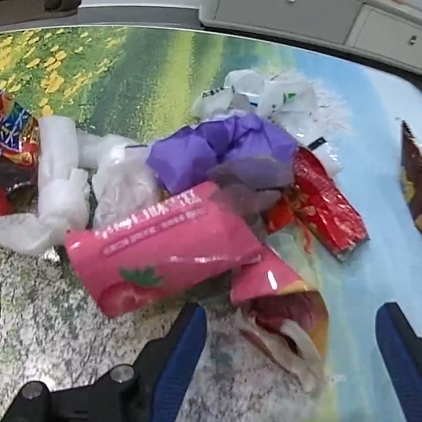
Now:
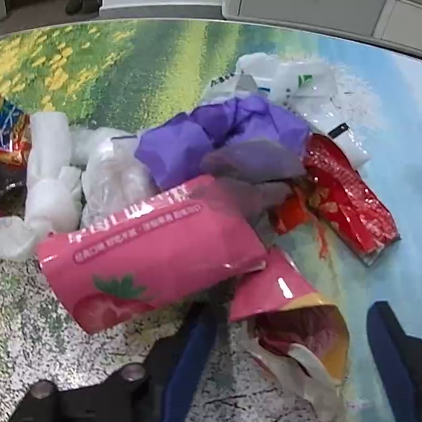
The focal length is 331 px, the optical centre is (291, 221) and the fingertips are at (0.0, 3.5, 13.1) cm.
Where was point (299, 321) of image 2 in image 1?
[286, 307]
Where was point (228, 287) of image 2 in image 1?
[224, 279]
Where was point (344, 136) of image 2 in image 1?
[321, 148]
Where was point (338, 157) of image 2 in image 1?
[316, 167]
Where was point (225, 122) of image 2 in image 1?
[226, 137]
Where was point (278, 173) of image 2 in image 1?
[274, 182]
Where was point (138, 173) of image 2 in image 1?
[146, 177]
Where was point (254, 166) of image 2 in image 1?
[254, 177]
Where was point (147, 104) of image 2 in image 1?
[142, 112]
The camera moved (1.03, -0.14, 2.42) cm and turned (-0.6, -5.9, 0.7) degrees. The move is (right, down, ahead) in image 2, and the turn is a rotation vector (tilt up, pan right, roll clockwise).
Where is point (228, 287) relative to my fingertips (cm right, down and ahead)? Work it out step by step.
In image 1: (224, 279)
Lens distortion: small
With the camera's turn undone = (224, 279) rotated by (0.6, 5.9, -0.7) degrees = (260, 275)
Parallax in x = 260 − 228 = 32 px
Pixels from centre = 260 − 291 = -31 px
Depth = (focal length × move right − pixels from centre × move ahead) ÷ parallax = (331 × 1.03 − (-31) × 2.42) ÷ 32 = (340.93 − (-75.02)) ÷ 32 = 415.95 ÷ 32 = 13.0 cm
Right of the camera = (x − centre x) × depth ÷ focal length = (228 − 291) × 13.0 ÷ 331 = -2.5 cm
Down from the camera = (y − centre y) × depth ÷ focal length = (287 − 221) × 13.0 ÷ 331 = 2.6 cm
From the fingertips = (right, down, depth) − fingertips = (-2.5, 2.6, 13.0) − (0.0, 3.5, 13.1) = (-2.5, -0.9, -0.1) cm
Would the fingertips close on that exact spot? maybe
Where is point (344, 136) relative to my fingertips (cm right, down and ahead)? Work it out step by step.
In image 1: (321, 148)
Lens distortion: small
With the camera's turn undone = (321, 148) rotated by (0.6, 5.9, -0.7) degrees = (355, 143)
Parallax in x = 355 − 344 = 11 px
Pixels from centre = 355 − 291 = 64 px
Depth = (focal length × move right − pixels from centre × move ahead) ÷ parallax = (331 × 1.03 − 64 × 2.42) ÷ 11 = (340.93 − 154.88) ÷ 11 = 186.05 ÷ 11 = 16.9 cm
Right of the camera ≈ 2.8 cm
Down from the camera ≈ -4.5 cm
From the fingertips = (right, down, depth) − fingertips = (2.8, -4.5, 16.9) − (0.0, 3.5, 13.1) = (2.8, -8.0, 3.8) cm
Would the fingertips close on that exact spot? no
